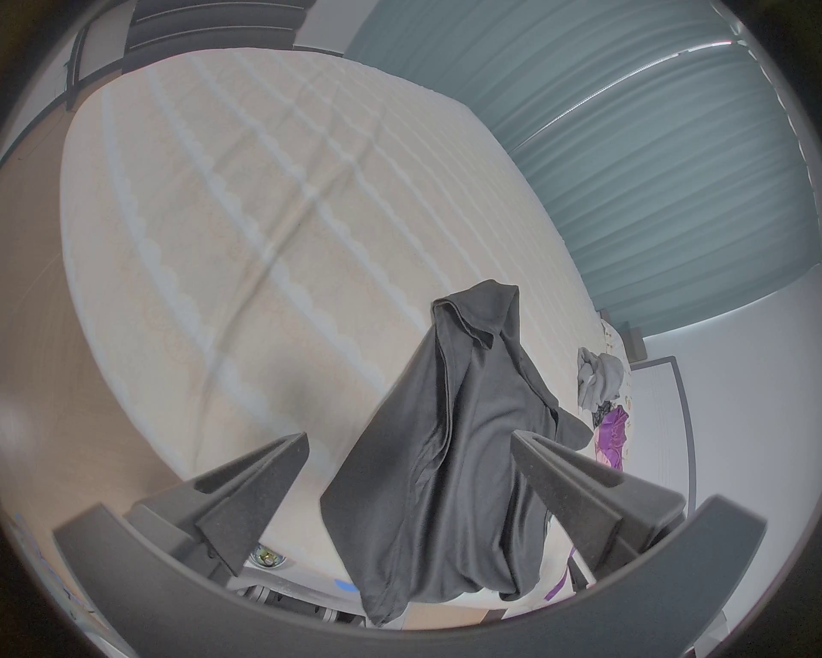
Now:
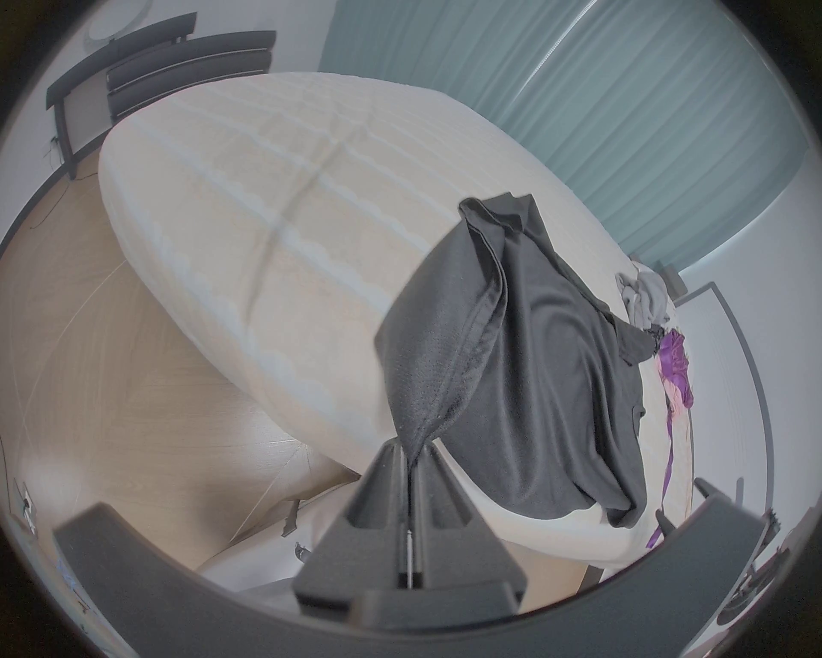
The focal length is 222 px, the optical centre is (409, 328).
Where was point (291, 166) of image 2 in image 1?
[241, 242]
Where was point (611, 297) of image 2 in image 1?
[566, 379]
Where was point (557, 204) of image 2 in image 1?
[544, 269]
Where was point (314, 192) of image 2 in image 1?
[262, 295]
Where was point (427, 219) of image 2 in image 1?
[390, 333]
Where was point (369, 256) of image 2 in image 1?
[313, 400]
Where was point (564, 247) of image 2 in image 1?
[535, 333]
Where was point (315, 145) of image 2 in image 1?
[280, 198]
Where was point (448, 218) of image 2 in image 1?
[415, 327]
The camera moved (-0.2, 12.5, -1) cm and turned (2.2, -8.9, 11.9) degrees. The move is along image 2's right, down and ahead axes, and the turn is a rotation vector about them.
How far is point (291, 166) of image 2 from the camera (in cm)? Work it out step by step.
Match in image 1: (241, 242)
Lens distortion: too large to triangulate
Depth by eye ≈ 17.4 cm
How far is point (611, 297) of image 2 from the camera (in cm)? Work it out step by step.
Match in image 1: (566, 379)
Lens distortion: too large to triangulate
Depth by eye ≈ 40.1 cm
